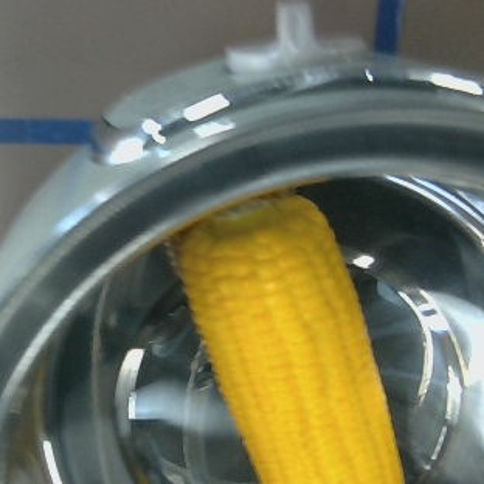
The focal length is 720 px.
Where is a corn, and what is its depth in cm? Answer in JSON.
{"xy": [270, 292], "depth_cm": 20.3}
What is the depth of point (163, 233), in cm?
17.5
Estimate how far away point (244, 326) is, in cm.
20.8
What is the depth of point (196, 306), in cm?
21.6
